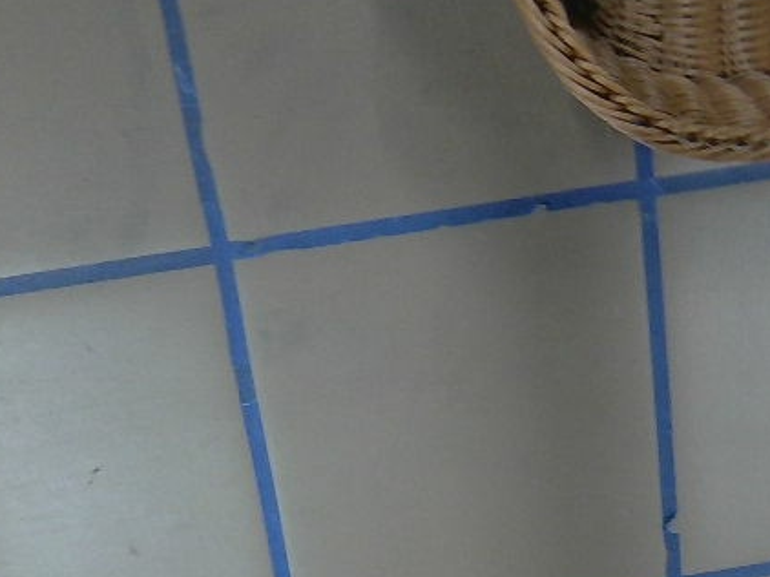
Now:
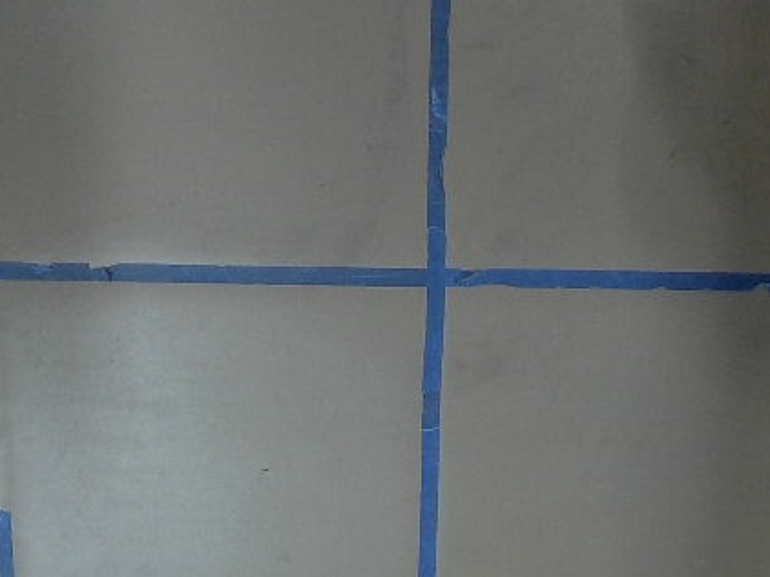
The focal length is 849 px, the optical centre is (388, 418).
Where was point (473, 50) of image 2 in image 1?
[208, 18]
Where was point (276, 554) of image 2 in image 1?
[124, 549]
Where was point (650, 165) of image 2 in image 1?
[407, 106]
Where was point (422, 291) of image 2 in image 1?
[210, 269]
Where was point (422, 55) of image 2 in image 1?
[158, 32]
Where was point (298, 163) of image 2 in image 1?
[57, 162]
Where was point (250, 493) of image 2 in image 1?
[85, 496]
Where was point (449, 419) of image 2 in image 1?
[264, 389]
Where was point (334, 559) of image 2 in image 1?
[182, 544]
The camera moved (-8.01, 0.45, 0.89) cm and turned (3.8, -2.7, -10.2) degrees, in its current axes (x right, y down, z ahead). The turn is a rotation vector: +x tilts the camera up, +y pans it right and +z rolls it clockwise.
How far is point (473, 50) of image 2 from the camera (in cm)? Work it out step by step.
Match in image 1: (208, 18)
Lens distortion: small
Corrected for the turn = (208, 18) rotated by (-3.8, 2.7, 10.2) degrees = (320, 66)
Parallax in x = 320 − 473 = -153 px
Pixels from centre = 320 − 388 = -68 px
Depth = (focal length × move right − pixels from centre × move ahead) / parallax = (849 × (-8.01) − (-68) × 0.89) / (-153) = (-6800.49 − (-60.52)) / (-153) = -6739.97 / (-153) = 44.1 cm
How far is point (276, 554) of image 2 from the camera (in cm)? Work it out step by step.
Match in image 1: (124, 549)
Lens distortion: small
Corrected for the turn = (124, 549) rotated by (-3.8, 2.7, 10.2) degrees = (141, 559)
Parallax in x = 141 − 276 = -135 px
Pixels from centre = 141 − 388 = -247 px
Depth = (focal length × move right − pixels from centre × move ahead) / parallax = (849 × (-8.01) − (-247) × 0.89) / (-135) = (-6800.49 − (-219.83)) / (-135) = -6580.66 / (-135) = 48.7 cm
